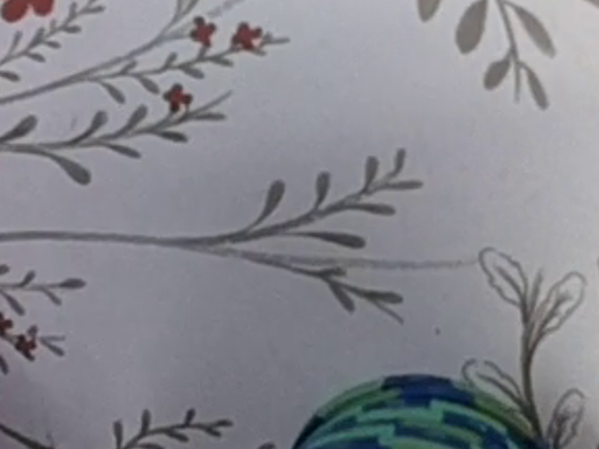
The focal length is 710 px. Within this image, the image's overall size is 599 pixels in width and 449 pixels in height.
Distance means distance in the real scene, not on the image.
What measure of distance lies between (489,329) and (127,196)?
5.6cm

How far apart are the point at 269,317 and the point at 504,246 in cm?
3.5

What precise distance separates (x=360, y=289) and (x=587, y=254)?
3.2 centimetres

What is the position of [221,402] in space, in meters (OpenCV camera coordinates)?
(-0.012, 0.027, 0.107)

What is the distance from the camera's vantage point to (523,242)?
0.310 feet

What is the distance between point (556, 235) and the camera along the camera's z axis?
0.306ft

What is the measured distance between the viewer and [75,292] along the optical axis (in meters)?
0.109

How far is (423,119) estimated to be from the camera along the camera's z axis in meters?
0.094

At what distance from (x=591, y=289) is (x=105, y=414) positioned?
0.078m

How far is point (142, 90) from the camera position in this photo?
0.333ft

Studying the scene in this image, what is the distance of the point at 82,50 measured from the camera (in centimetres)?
10.2

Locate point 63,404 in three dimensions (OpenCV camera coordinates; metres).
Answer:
(-0.040, 0.030, 0.113)

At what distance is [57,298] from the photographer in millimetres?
110

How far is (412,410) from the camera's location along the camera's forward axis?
8.9 centimetres

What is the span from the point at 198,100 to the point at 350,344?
41 mm

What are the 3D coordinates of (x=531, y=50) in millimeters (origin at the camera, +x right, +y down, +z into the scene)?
(31, -23, 90)

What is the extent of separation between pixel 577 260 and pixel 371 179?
1.22 inches

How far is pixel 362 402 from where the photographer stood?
9.6 centimetres
